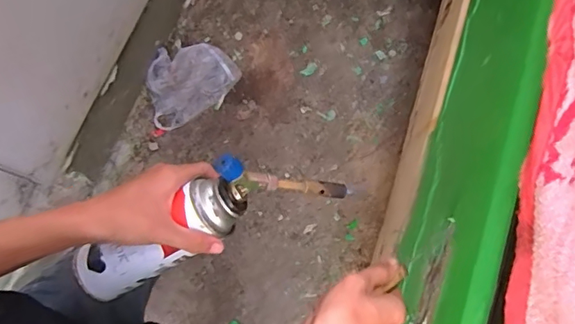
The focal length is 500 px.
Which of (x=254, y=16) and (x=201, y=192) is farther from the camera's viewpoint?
(x=254, y=16)

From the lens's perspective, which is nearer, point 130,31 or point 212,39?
point 130,31

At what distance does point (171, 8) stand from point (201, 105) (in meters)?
0.273

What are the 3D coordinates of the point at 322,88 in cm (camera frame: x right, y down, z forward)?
(10.1, -21.0, 143.6)

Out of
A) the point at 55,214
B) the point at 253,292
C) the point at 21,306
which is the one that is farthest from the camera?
the point at 253,292

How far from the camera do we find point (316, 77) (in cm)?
143.8

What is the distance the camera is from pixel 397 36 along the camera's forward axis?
1.466 m

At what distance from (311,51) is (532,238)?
1.157 m

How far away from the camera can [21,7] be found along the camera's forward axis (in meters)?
0.823

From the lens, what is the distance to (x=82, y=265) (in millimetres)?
505

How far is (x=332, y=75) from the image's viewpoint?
144.2 centimetres

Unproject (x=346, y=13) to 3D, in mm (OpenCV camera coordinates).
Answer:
(174, -439, 1482)

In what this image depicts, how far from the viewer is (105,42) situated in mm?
1072

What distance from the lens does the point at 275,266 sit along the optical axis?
1.342 metres

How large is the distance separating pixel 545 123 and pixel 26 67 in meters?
0.835

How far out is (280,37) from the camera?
146.9 cm

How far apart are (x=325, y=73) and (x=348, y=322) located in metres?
1.087

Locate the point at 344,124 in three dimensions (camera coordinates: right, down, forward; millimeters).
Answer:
(161, -107, 1419)

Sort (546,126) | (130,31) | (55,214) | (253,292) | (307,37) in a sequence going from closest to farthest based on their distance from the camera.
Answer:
(546,126), (55,214), (130,31), (253,292), (307,37)

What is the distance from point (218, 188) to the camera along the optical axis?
47.2 centimetres

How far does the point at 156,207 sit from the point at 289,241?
3.038 ft

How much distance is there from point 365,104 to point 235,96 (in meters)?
0.372

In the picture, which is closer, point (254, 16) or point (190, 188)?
point (190, 188)
